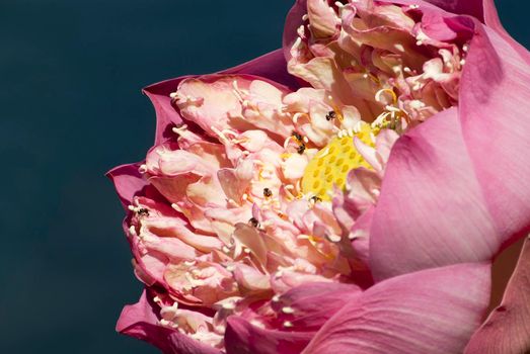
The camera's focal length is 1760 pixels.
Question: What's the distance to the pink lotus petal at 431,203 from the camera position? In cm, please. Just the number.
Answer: 47.5

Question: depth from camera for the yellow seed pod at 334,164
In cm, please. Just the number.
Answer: 58.0

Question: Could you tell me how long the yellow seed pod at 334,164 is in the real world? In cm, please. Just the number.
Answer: 3.1

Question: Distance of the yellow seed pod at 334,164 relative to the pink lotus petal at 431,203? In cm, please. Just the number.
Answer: 10.8

